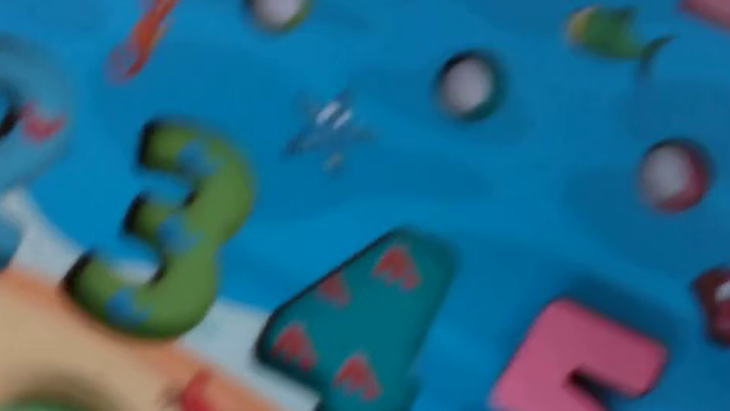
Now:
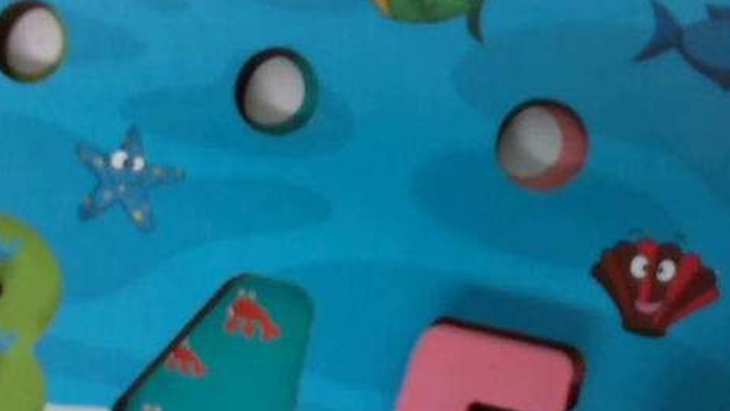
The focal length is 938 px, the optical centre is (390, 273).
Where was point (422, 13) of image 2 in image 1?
[606, 51]
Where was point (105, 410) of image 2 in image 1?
[263, 315]
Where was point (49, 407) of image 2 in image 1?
[216, 304]
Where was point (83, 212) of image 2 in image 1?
[287, 148]
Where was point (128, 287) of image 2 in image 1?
[305, 218]
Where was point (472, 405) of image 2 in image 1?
[575, 370]
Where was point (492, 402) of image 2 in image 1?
[592, 371]
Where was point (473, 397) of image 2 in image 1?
[579, 364]
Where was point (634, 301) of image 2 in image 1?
[718, 315]
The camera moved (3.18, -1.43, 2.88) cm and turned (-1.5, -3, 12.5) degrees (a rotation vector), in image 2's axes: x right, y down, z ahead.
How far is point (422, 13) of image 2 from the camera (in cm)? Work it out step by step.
In image 1: (606, 51)
Lens distortion: small
Without the rotation = (606, 51) rotated by (1.5, 3, -12.5) degrees = (603, -26)
Shift in x = 603 - 422 = 181 px
Pixels from centre = 603 - 390 = 213 px
Depth = (focal length * move right - pixels from centre * move ahead) / shift = (938 * 3.18 - 213 * 2.88) / 181 = (2982.84 - 613.44) / 181 = 2369.4 / 181 = 13.1 cm
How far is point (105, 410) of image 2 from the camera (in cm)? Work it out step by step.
In image 1: (263, 315)
Lens distortion: small
Without the rotation = (263, 315) rotated by (1.5, 3, -12.5) degrees = (322, 311)
Shift in x = 322 - 105 = 217 px
Pixels from centre = 322 - 390 = -68 px
Depth = (focal length * move right - pixels from centre * move ahead) / shift = (938 * 3.18 - (-68) * 2.88) / 217 = (2982.84 - (-195.84)) / 217 = 3178.68 / 217 = 14.6 cm
